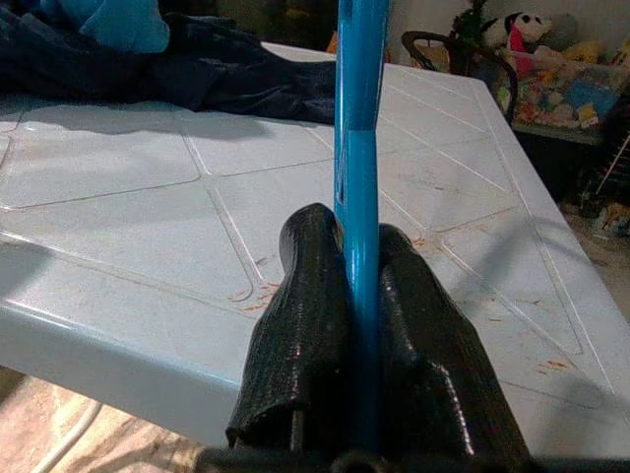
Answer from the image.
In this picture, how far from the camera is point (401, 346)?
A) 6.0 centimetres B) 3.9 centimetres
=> A
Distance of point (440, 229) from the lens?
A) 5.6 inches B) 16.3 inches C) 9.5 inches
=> C
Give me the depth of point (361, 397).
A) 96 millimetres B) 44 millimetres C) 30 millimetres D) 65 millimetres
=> D
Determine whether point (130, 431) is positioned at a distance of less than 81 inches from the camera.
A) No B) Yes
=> B
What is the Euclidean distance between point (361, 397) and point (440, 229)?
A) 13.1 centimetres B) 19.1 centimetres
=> B
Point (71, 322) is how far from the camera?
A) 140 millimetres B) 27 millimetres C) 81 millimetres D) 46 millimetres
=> A
